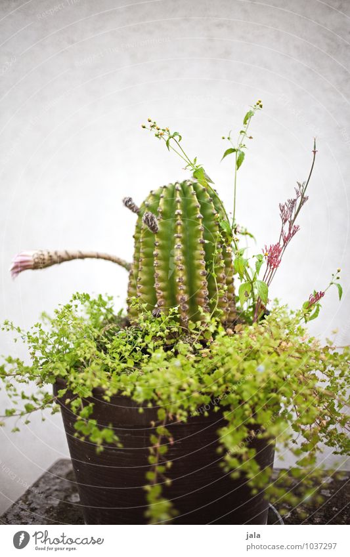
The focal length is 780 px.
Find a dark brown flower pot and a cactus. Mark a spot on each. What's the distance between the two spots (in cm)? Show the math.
Dark brown flower pot: at (186, 472), depth: about 82.8 cm
Cactus: at (170, 256), depth: about 93.4 cm
Difference across the image: about 23.3 cm
Depth difference = 93.4 - 82.8 = 10.6 cm
Distance = sqrt(difference across the image^2 + depth difference^2) = sqrt(23.3^2 + 10.6^2) = 25.6 cm
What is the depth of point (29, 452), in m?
1.20
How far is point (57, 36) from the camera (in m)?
1.09
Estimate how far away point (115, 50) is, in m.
1.10
